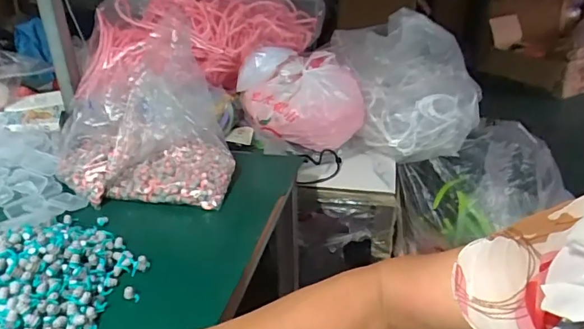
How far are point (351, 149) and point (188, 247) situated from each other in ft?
1.337

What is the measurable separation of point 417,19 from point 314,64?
0.231 metres

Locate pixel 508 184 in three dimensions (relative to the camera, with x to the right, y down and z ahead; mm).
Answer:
(442, 42, 902)

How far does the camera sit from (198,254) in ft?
2.944

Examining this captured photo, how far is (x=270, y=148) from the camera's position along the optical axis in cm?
91.2

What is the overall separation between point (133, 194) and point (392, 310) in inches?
17.96

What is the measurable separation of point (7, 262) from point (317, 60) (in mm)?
674

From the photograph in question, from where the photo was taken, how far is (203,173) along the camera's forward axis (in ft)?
2.322

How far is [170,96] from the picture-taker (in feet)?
2.373

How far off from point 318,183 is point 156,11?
0.498 meters

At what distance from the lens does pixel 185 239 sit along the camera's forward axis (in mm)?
862

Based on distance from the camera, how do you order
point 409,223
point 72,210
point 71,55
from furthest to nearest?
point 409,223, point 71,55, point 72,210

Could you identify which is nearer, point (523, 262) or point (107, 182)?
point (523, 262)

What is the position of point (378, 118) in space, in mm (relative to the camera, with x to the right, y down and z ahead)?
(187, -99, 958)

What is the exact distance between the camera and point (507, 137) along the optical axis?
35.73 inches

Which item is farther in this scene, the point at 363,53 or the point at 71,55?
the point at 363,53

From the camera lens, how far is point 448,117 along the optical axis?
0.927 m

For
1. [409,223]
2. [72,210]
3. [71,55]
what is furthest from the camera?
[409,223]

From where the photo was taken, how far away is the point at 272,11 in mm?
1013

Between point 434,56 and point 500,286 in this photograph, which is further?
point 434,56

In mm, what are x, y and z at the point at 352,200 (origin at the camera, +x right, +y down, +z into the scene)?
(120, 71, 882)

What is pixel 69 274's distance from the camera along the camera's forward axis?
1.622ft

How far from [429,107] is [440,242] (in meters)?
0.299
